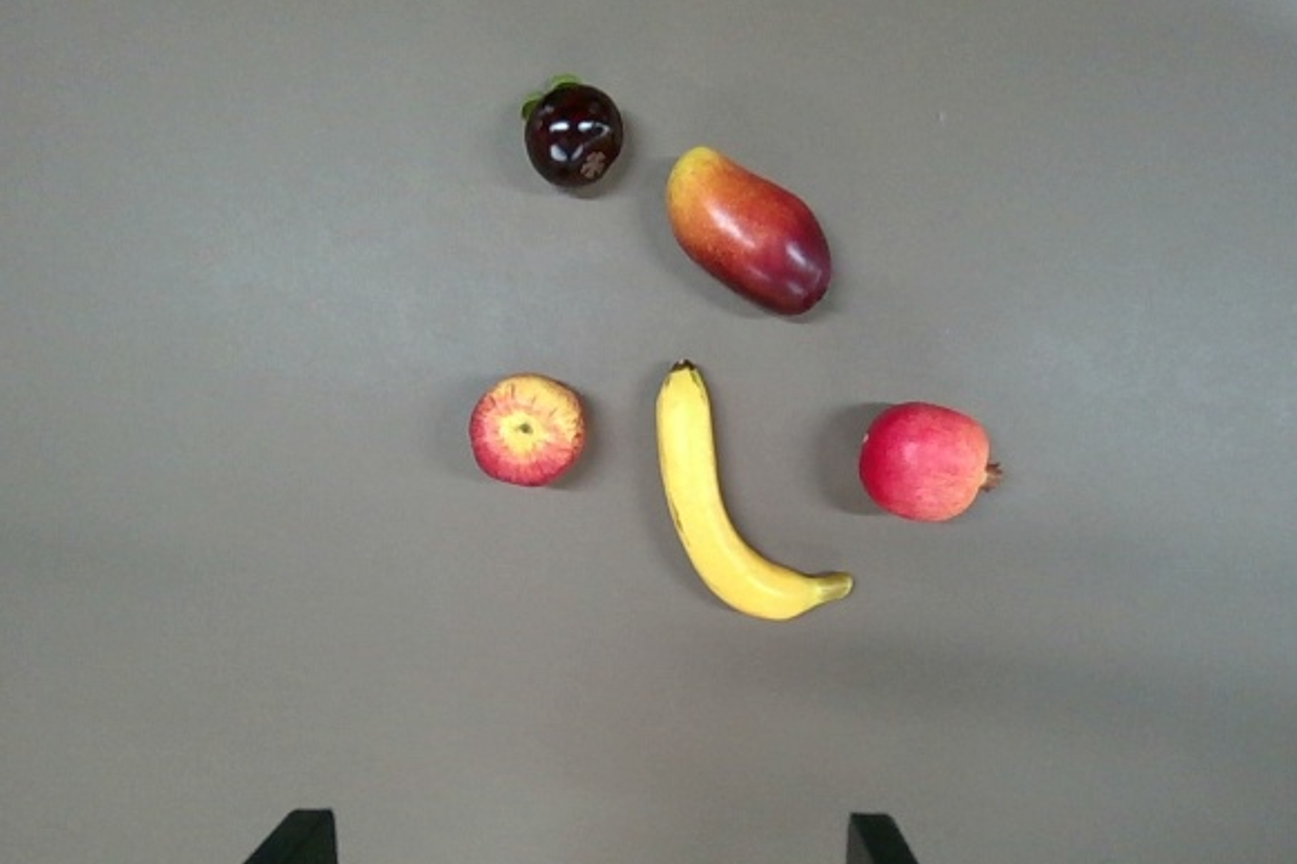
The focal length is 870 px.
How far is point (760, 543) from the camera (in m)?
0.603
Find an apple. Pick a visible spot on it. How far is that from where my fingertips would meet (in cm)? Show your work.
Where the fingertips would meet: at (591, 859), depth: about 16.4 cm
Apple: at (527, 423), depth: about 52.9 cm
Ahead = object depth - fingertip depth = 52.9 - 16.4 = 36.5 cm
Right of the fingertips: about -6.1 cm
Down from the fingertips: about -12.9 cm
Distance = sqrt(ahead^2 + right^2 + down^2) = sqrt(36.5^2 + (-6.1)^2 + (-12.9)^2) = 39.2 cm
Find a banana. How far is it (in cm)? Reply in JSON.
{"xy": [744, 579], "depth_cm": 56.9}
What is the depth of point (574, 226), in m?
0.571
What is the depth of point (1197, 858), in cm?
62.9
